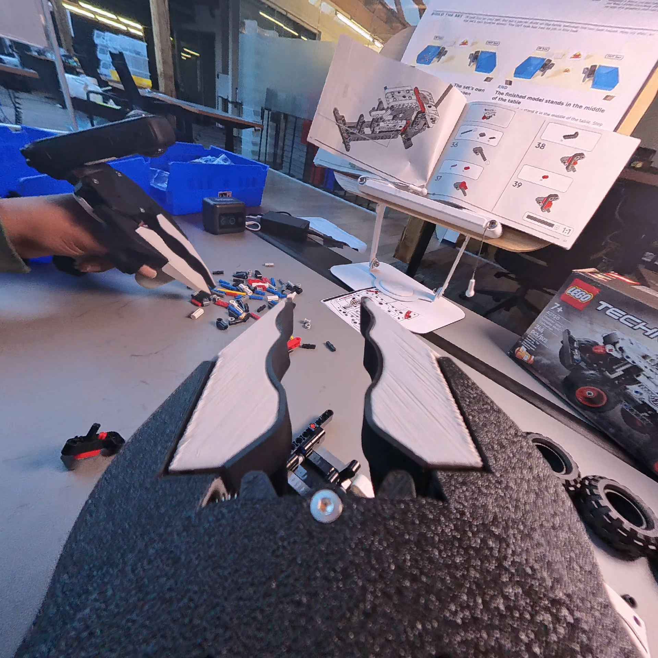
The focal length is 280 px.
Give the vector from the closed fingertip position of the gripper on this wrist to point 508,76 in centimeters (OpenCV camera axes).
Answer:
(22.4, -30.0, 19.2)

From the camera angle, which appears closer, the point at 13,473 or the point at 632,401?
the point at 13,473

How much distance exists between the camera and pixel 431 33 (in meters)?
0.38

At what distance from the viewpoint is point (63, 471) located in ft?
0.59

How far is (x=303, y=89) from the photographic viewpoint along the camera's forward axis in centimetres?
438.2

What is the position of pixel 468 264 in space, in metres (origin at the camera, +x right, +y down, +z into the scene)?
(1.607, -0.741, 3.184)

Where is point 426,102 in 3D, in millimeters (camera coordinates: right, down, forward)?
(126, -294, 358)

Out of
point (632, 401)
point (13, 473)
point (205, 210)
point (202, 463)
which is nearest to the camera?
point (202, 463)

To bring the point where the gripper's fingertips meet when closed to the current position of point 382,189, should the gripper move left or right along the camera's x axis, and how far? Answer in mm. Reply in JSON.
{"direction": "right", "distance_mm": 76}

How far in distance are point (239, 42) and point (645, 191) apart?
6.43m

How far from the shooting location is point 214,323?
33.4cm

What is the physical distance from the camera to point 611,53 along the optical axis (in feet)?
1.01

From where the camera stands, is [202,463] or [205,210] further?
[205,210]

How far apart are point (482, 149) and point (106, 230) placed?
44.3 centimetres

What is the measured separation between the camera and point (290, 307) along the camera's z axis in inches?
5.22

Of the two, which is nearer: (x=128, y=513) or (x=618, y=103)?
(x=128, y=513)

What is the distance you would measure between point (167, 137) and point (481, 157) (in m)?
0.36

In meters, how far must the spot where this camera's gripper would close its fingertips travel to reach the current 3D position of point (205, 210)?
0.49

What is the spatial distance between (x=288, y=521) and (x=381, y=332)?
7.2 centimetres

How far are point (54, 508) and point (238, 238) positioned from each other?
0.48 metres

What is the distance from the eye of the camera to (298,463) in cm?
20.6

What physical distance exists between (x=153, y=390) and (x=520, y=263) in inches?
92.11

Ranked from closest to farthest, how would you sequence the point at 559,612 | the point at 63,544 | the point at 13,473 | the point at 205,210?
the point at 559,612, the point at 63,544, the point at 13,473, the point at 205,210

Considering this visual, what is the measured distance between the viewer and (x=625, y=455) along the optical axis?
30.5 centimetres

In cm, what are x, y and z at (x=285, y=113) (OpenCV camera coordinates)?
(-74.9, -373.0, 477.3)

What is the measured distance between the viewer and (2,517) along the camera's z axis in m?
0.16

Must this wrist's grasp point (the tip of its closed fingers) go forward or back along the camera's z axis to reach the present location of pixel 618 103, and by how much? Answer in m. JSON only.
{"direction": "forward", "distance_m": 0.150}
